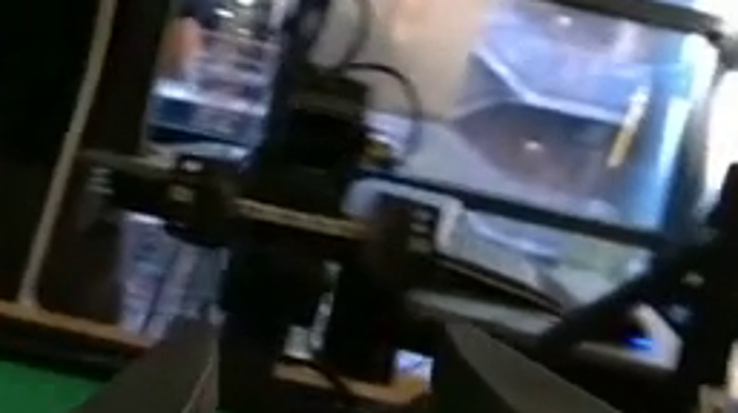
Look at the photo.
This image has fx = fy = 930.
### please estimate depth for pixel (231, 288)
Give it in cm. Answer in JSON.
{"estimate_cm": 76.4}

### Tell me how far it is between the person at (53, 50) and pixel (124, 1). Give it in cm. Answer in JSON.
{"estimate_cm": 63.9}

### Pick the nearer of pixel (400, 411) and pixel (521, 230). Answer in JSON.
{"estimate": "pixel (400, 411)"}

